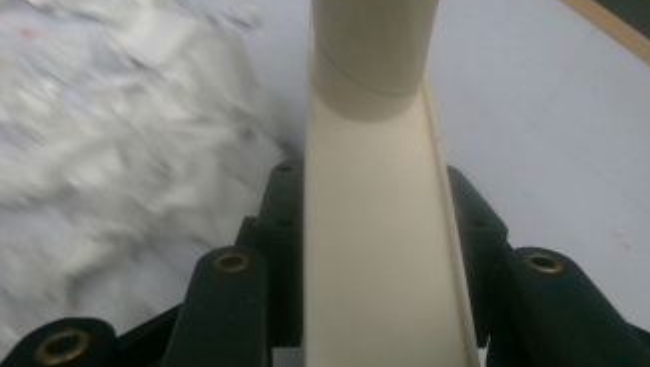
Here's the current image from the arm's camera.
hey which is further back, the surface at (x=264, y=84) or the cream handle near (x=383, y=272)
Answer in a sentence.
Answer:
In this photo, of the surface at (x=264, y=84) and the cream handle near (x=383, y=272), the more distant one is the surface at (x=264, y=84).
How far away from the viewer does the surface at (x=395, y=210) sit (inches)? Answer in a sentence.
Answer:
In this image, the depth of the surface at (x=395, y=210) is roughly 3.2in.
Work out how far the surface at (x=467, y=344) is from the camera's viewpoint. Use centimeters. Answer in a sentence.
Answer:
From where the picture was taken, the surface at (x=467, y=344) is about 6.9cm away.
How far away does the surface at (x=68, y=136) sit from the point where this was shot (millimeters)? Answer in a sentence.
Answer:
Looking through the camera, the surface at (x=68, y=136) is about 145mm away.
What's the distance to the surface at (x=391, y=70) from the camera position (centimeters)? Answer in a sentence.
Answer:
The surface at (x=391, y=70) appears at a camera distance of 9.0cm.
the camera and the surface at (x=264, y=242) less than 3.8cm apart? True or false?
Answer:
False
